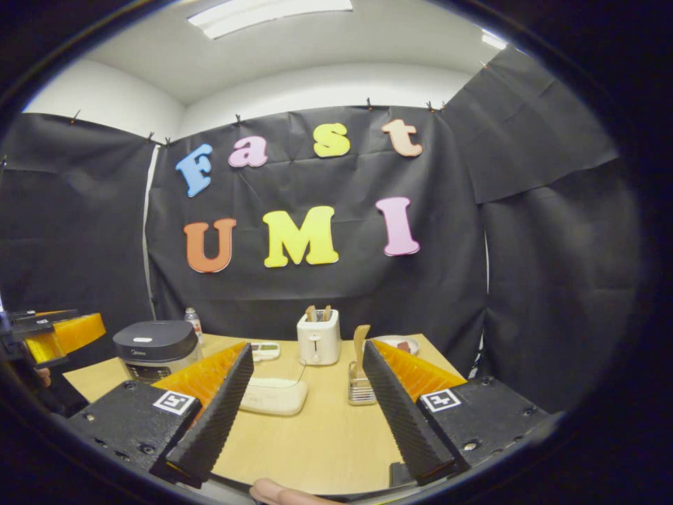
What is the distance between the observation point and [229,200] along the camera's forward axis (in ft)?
3.513

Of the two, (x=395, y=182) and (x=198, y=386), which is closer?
(x=198, y=386)

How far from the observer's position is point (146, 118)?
3.018ft

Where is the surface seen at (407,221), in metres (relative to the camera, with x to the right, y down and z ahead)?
(0.337, -0.161, 1.016)

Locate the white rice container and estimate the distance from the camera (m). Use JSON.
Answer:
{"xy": [275, 395], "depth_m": 0.410}

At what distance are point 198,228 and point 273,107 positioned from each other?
106.5 cm

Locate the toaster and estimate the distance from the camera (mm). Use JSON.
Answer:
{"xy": [318, 338], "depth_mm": 658}

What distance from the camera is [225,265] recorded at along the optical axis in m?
1.025

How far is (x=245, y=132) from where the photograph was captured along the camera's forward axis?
1141mm

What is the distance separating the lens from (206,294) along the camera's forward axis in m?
1.008

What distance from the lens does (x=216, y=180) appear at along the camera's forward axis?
3.583 ft

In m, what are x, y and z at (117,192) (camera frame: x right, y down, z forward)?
(-1.158, -0.391, 0.735)

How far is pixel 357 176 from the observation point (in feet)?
3.611

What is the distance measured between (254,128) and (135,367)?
1.474 meters

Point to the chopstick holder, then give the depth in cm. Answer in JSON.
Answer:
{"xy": [360, 391], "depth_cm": 44.0}

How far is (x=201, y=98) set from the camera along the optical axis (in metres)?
1.389

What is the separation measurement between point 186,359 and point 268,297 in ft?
2.001

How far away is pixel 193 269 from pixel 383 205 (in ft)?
3.444

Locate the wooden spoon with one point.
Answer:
[360, 344]

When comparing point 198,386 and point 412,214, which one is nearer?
point 198,386
